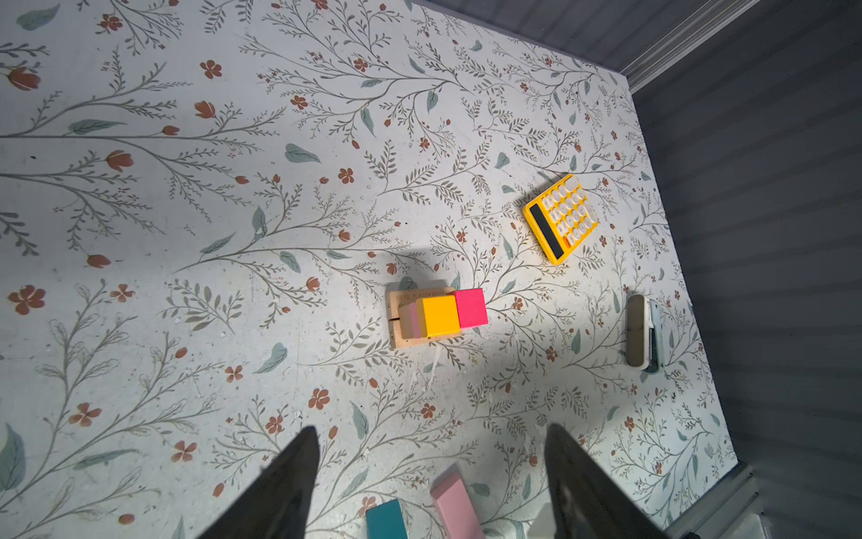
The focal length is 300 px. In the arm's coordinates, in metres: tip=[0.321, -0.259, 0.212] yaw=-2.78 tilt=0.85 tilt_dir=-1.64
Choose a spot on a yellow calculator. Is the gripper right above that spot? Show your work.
Yellow calculator: at (561, 216)
Spot straight below the gripper: (331, 393)
Error right in the image: about 0.289 m
Error up in the image: about 0.208 m
Image right, in the arm's axes = (cos(yaw), sin(yaw)) = (cos(-2.78), sin(-2.78)) = (-0.935, -0.354)
Image up, in the arm's axes = (-sin(yaw), cos(yaw)) = (0.354, -0.935)
Move = error right * image right + error up * image up = 0.289 * (-0.935, -0.354) + 0.208 * (0.354, -0.935) = (-0.197, -0.297) m
New position = tip + move = (0.321, -0.259) + (-0.197, -0.297) = (0.124, -0.556) m
Distance to move = sqrt((-0.197)^2 + (-0.297)^2) = 0.356 m
Lined up (within 0.02 m)? 0.356 >= 0.02, so no
